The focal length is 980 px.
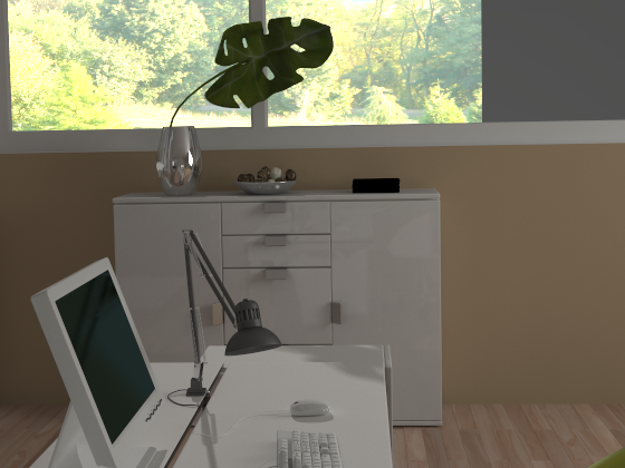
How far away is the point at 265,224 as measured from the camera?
4564 mm

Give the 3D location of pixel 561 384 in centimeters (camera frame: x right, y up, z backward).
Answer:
(125, -75, -496)

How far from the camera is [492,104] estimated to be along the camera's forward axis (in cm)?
492

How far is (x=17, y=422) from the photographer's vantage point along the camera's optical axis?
15.8ft

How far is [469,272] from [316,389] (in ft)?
7.51

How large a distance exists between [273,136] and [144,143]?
0.67m

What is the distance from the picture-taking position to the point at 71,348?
1.95m

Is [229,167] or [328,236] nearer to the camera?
[328,236]

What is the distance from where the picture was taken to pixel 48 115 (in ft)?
16.6

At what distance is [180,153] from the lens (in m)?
4.59

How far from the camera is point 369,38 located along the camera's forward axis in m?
4.91

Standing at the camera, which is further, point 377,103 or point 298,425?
point 377,103

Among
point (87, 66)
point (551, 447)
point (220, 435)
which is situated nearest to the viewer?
point (220, 435)

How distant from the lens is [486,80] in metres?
4.91

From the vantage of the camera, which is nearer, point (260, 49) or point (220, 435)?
point (220, 435)

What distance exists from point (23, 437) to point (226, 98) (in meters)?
1.84

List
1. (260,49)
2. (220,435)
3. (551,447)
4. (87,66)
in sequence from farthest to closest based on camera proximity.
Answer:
(87,66) > (260,49) > (551,447) > (220,435)

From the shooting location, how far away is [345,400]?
2666 millimetres

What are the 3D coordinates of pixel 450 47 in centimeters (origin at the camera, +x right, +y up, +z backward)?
(69, 94, -490)

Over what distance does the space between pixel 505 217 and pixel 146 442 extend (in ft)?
9.59

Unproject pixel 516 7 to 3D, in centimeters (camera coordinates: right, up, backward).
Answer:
(102, 114, -486)

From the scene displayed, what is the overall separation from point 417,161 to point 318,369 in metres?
2.08

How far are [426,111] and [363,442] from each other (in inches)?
113
